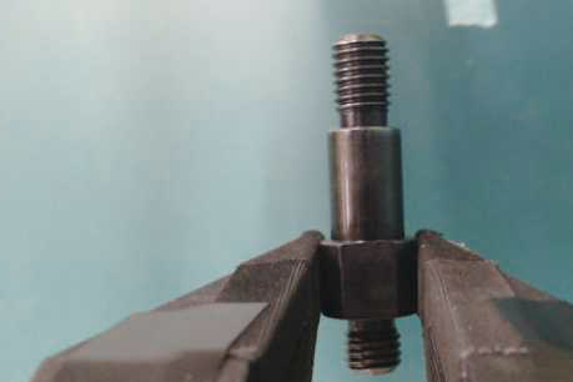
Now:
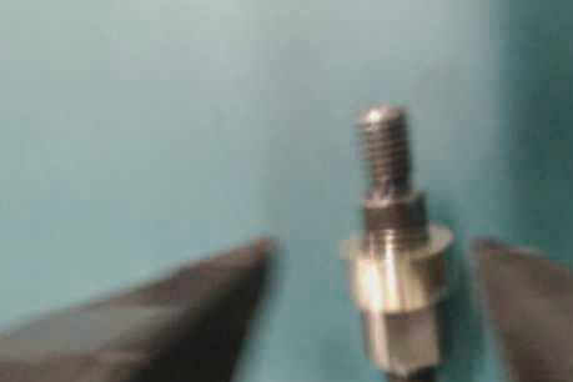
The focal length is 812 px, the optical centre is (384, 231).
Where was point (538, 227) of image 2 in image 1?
hidden
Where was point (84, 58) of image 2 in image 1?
out of view
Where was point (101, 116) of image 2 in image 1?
out of view
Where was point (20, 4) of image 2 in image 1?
out of view
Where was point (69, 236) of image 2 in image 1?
out of view
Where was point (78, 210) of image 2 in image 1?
out of view
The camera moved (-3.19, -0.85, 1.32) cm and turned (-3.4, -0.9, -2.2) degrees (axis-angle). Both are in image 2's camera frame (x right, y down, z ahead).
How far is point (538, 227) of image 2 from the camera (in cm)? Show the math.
Same point in image 1: hidden, so can't triangulate
Depth by eye ≈ 18.4 cm
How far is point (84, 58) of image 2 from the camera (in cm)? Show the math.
Same point in image 1: out of view, so can't triangulate
Depth by eye ≈ 20.0 cm
